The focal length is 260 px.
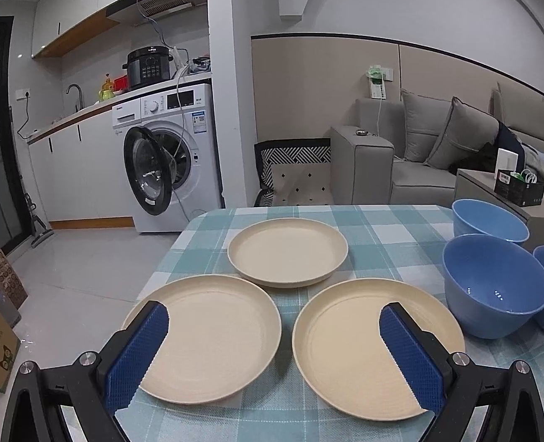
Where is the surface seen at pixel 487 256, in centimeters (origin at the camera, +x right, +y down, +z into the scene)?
(31.8, 4.7, 27.5)

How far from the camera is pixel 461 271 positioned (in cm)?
28.3

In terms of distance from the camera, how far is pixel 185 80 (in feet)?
3.778

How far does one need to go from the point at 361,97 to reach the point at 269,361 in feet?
5.844

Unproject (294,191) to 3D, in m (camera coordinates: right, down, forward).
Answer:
(0.169, -0.223, 1.915)

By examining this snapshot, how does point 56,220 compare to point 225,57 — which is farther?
point 56,220

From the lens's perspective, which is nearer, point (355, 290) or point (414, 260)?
point (355, 290)

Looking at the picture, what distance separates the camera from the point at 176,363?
0.240m

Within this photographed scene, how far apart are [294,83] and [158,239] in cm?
136.0

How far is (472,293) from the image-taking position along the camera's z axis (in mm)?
270

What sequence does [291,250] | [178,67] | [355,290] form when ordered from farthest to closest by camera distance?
[178,67] → [291,250] → [355,290]

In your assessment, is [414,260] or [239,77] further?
[239,77]

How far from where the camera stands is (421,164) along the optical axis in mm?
1343

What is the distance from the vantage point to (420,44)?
131.7 cm

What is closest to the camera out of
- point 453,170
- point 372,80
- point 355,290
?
point 355,290

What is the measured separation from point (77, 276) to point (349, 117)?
202.1cm

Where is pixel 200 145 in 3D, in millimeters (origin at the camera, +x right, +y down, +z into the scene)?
(-371, -394, 1256)

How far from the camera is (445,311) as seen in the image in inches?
9.53

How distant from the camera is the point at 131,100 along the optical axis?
114.8 cm

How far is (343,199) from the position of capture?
1.312 meters

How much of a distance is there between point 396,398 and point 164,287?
1.055 ft

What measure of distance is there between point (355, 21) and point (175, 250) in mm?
1894

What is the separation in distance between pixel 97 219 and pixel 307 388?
2.006 metres
